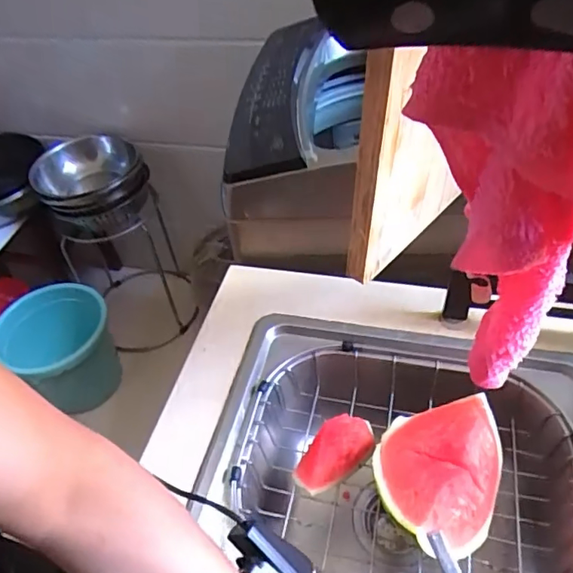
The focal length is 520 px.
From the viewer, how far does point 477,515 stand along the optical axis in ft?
1.74

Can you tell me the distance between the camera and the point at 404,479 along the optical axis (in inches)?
20.52

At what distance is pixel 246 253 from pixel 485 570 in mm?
503

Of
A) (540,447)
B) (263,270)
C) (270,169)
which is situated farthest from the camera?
(263,270)

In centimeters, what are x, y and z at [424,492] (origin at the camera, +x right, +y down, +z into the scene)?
(13.2, 19.7, 49.9)

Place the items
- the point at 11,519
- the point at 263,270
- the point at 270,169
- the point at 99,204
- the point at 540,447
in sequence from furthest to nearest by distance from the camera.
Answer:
the point at 99,204 > the point at 263,270 > the point at 270,169 > the point at 540,447 > the point at 11,519

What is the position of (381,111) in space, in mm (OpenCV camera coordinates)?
(59, -109, 325)

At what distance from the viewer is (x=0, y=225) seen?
5.068 ft

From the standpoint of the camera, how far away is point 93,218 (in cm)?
144.9

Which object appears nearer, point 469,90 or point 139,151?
point 469,90

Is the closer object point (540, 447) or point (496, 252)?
point (496, 252)

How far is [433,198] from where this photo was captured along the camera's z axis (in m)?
0.47

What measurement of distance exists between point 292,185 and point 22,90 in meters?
1.22

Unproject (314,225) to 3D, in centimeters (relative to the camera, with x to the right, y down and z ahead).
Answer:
(3.9, -8.7, 74.3)

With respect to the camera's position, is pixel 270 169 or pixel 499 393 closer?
pixel 499 393

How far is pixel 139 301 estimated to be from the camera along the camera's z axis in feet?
6.76

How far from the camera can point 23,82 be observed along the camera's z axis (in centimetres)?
151.1

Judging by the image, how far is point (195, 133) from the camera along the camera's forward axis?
5.054 ft

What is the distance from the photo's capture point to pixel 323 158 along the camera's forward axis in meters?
0.70

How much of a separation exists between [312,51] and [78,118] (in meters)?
0.85

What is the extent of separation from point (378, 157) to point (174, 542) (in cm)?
29.8

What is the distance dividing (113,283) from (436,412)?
69.86 inches

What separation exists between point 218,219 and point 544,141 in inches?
64.08
